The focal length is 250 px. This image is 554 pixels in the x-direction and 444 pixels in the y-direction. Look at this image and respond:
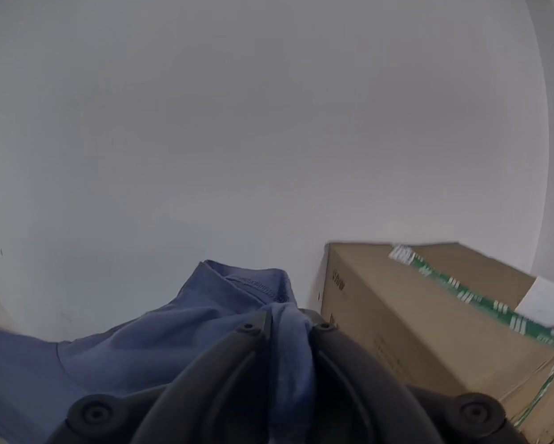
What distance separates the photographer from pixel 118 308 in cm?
69.9

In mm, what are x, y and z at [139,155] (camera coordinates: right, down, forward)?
(-378, -179, 613)

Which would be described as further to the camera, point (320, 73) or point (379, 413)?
point (320, 73)

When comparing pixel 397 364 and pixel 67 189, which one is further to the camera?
pixel 67 189

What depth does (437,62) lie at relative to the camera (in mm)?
650

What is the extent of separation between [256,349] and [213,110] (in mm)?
653

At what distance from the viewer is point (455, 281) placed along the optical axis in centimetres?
50.0

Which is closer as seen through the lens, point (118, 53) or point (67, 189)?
point (118, 53)

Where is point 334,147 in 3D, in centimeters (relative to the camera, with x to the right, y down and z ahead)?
(16.2, -20.8, 67.7)

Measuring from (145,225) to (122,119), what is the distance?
1.006 ft

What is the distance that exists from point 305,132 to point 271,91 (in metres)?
0.147

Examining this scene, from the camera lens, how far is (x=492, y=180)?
780 mm

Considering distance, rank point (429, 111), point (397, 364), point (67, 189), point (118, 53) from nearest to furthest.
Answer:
point (397, 364) < point (118, 53) < point (67, 189) < point (429, 111)

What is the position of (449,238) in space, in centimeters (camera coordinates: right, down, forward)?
(63.6, 6.8, 79.3)

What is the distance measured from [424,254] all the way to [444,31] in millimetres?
835

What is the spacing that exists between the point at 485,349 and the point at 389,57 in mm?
806

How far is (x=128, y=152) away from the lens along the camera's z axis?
60.6 cm

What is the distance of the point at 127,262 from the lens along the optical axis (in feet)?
2.204

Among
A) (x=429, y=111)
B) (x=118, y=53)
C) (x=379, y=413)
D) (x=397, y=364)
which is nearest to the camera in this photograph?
(x=379, y=413)

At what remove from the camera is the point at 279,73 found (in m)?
0.615

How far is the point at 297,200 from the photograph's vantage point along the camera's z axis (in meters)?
0.699

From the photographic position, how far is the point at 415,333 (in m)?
0.328

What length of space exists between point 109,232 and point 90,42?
60.2 cm
